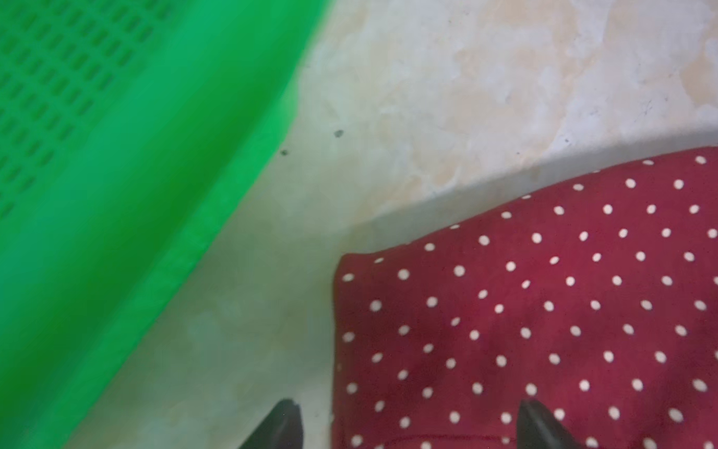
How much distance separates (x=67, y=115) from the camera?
0.145 metres

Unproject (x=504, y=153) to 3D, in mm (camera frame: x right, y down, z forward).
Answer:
(58, -26, 131)

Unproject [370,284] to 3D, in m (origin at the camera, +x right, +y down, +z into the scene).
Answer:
(0.005, 0.020, 0.130)

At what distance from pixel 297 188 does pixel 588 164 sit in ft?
0.374

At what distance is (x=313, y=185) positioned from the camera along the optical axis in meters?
0.136

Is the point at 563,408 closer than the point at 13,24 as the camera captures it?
Yes

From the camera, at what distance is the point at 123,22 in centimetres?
14.5

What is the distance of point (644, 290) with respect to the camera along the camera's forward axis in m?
0.125

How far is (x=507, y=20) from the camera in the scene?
13.4 cm

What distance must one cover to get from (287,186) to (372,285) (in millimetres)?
47

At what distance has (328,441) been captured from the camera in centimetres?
12.9

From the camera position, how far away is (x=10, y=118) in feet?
0.481

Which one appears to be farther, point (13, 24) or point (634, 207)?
point (13, 24)

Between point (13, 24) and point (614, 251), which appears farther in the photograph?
point (13, 24)

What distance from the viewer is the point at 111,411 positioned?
13.6cm

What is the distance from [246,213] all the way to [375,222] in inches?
1.93

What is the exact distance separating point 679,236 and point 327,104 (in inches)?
5.74

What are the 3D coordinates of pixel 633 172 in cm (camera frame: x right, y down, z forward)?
(10.8, -1.9, 12.6)

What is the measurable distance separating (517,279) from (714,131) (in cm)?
9.9

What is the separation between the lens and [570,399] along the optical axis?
0.121 m

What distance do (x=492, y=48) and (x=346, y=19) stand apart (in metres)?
0.060
